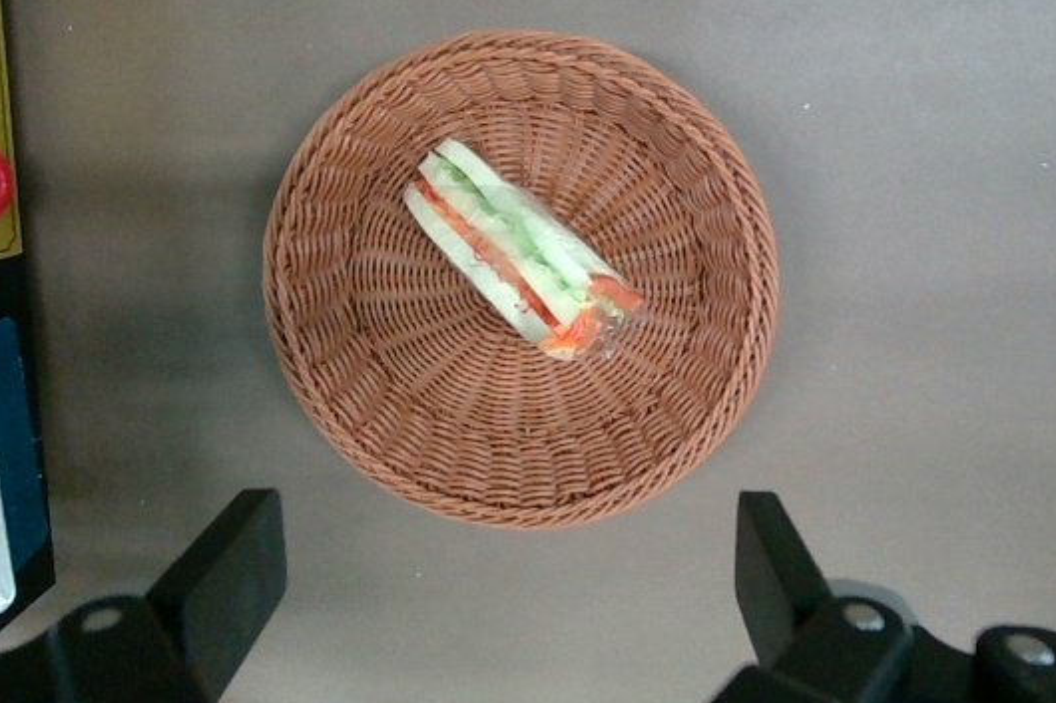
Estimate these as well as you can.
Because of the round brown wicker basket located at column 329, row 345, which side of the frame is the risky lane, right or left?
left
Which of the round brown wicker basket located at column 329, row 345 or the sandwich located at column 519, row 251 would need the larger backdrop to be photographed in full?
the round brown wicker basket
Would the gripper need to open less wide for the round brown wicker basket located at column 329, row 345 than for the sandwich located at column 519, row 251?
no
